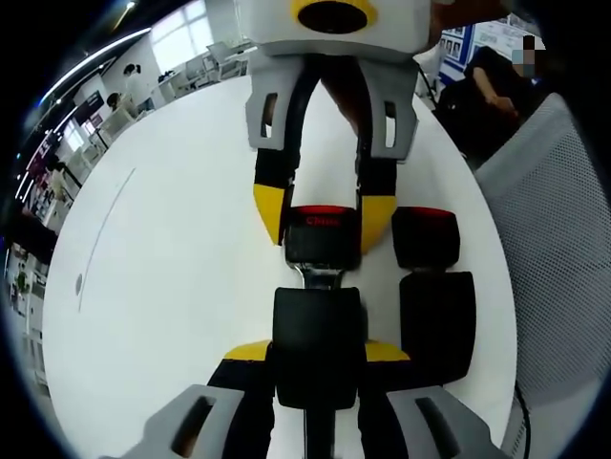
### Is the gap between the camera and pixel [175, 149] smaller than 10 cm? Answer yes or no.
no

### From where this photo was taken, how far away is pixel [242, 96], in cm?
Maybe 33.6 cm.

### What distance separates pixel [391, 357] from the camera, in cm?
8.1 cm, roughly.

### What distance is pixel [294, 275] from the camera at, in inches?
Pixel [294, 275] sits about 6.0 in away.

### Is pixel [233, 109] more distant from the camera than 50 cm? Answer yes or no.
no

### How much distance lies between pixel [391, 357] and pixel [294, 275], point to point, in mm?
My estimate is 94 mm.

